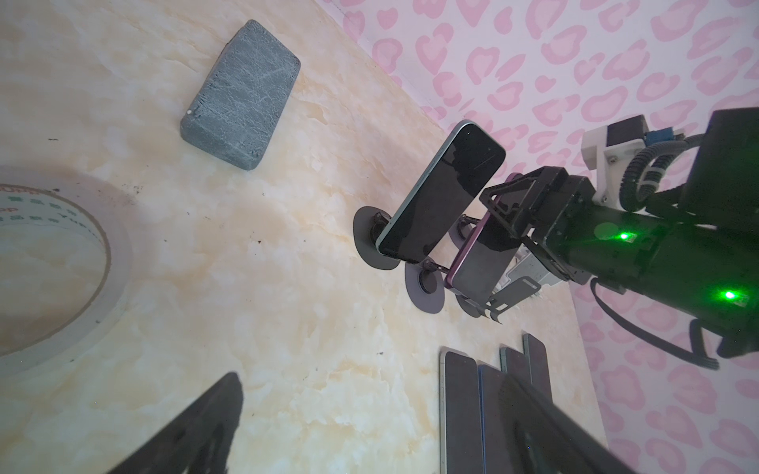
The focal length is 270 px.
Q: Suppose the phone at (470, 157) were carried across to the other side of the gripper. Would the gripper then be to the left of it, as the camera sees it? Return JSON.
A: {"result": "no"}
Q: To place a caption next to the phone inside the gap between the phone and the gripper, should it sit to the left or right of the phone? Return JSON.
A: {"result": "left"}
